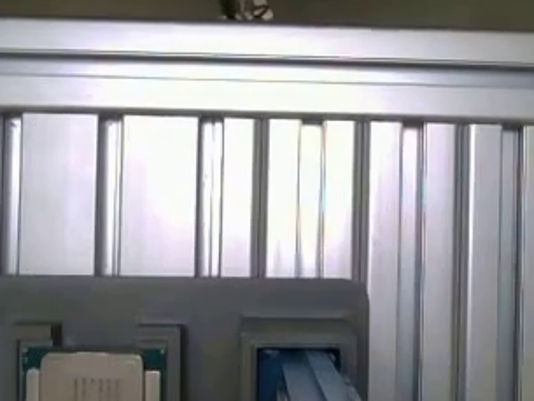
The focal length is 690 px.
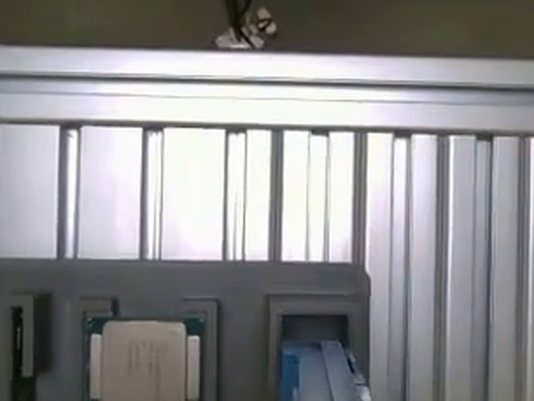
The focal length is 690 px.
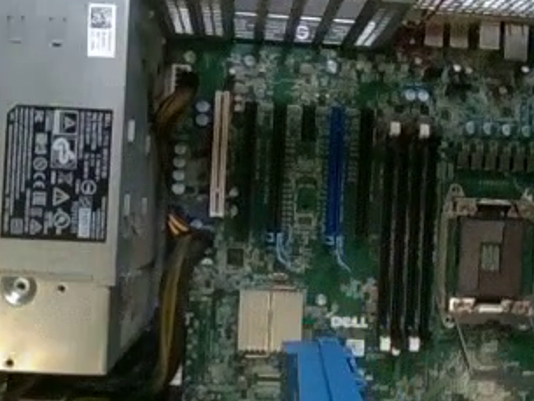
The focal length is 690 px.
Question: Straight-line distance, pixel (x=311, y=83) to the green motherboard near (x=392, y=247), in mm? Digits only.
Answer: 131

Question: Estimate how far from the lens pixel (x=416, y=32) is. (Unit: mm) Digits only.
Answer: 484

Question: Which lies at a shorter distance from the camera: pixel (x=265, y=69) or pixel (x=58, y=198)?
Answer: pixel (x=58, y=198)

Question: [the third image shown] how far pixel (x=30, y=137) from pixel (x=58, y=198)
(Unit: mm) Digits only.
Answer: 32

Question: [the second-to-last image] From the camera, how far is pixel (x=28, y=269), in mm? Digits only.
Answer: 318

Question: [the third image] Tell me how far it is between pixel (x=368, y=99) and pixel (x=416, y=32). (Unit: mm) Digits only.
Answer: 56

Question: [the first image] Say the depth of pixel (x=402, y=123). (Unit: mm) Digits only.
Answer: 274

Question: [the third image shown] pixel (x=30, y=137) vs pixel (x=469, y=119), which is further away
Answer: pixel (x=469, y=119)

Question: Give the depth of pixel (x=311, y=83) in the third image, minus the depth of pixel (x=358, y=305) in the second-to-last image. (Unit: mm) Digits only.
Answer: 175

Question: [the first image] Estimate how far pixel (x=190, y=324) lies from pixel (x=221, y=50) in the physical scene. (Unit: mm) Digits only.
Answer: 108

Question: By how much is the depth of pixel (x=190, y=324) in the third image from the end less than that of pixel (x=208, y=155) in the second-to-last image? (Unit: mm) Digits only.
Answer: 71

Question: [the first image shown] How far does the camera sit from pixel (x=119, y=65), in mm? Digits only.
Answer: 275

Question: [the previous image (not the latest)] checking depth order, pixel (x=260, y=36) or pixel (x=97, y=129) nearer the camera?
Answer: pixel (x=97, y=129)

